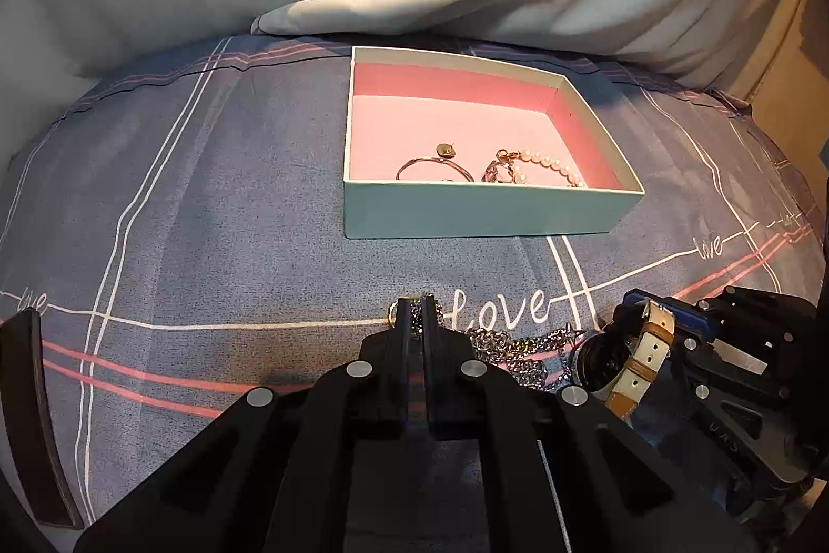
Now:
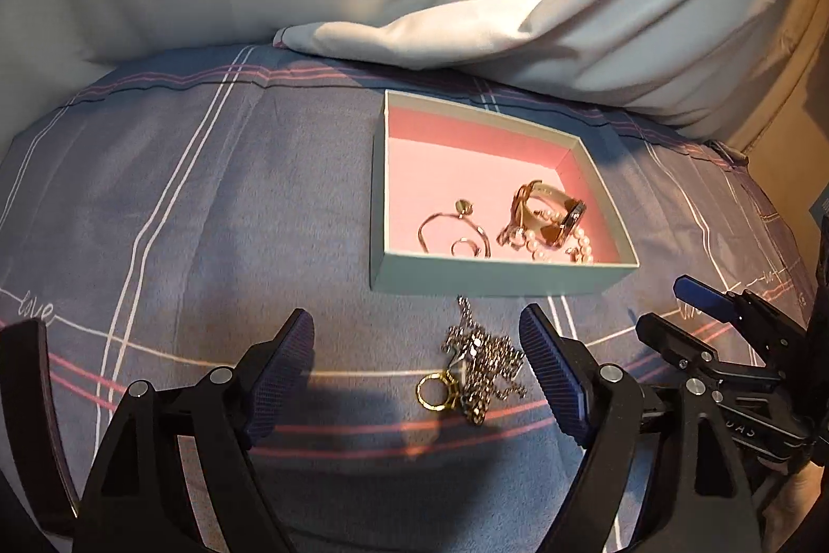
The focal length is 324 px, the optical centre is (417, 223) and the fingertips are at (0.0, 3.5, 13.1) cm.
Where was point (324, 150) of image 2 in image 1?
[299, 113]
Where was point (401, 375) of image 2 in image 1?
[377, 323]
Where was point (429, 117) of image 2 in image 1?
[403, 68]
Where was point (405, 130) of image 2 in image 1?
[379, 84]
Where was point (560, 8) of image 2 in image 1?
out of view
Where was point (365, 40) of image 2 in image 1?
[335, 9]
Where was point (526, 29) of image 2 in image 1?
out of view
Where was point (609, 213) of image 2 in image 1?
[605, 145]
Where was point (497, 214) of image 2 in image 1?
[481, 155]
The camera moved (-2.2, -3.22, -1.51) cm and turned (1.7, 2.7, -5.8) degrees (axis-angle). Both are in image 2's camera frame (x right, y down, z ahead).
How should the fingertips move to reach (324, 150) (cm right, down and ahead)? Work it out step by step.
Match in image 1: (299, 113)
Lens distortion: too large to triangulate
Estimated depth ≈ 25.7 cm
Right of the camera ≈ -7.7 cm
Down from the camera ≈ -6.1 cm
From the fingertips = (right, down, depth) - fingertips = (-7.7, -6.1, 25.7) - (0.0, 3.5, 13.1) = (-7.7, -9.6, 12.6) cm
If I closed now, would that point be between the fingertips? no
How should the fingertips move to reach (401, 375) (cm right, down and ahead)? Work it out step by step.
Match in image 1: (377, 323)
Lens distortion: small
Corrected for the turn = (377, 323) rotated by (-1.7, -2.7, 5.8) degrees = (350, 329)
Shift in x = 350 - 401 = -51 px
Pixels from centre = 350 - 417 = -67 px
Depth = (focal length · move right - pixels from centre · move ahead) / shift = (324 · (-2.2) - (-67) · (-1.51)) / (-51) = (-712.8 - 101.17) / (-51) = -813.97 / (-51) = 16.0 cm
Right of the camera ≈ -0.9 cm
Down from the camera ≈ 8.1 cm
From the fingertips = (right, down, depth) - fingertips = (-0.9, 8.1, 16.0) - (0.0, 3.5, 13.1) = (-0.9, 4.6, 2.9) cm
If I closed now, would that point be between the fingertips? no
